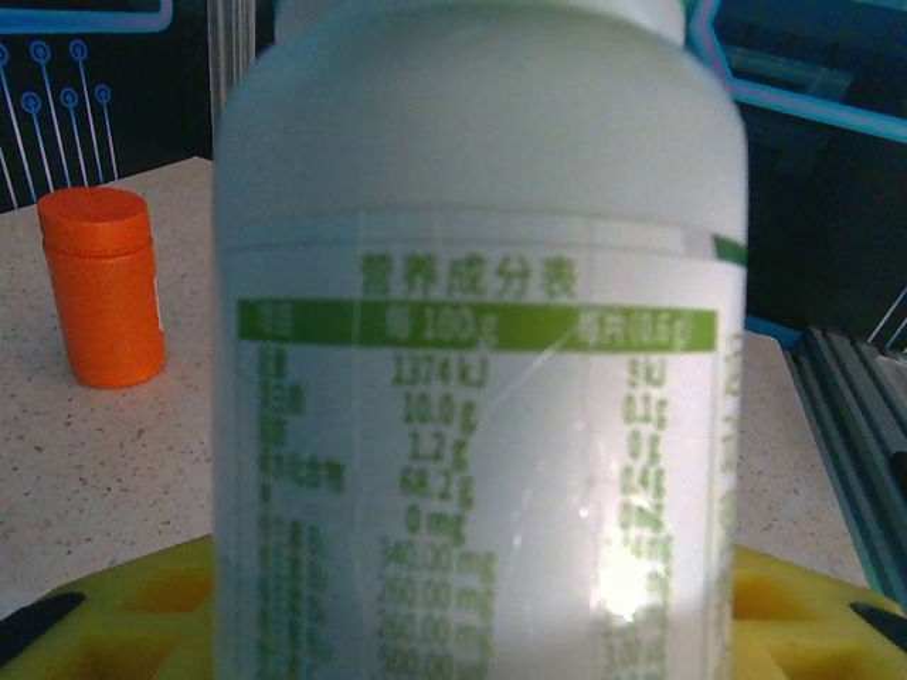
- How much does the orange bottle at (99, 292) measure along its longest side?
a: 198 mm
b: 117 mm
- b: 117 mm
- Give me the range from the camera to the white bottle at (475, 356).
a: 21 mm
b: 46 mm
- b: 46 mm
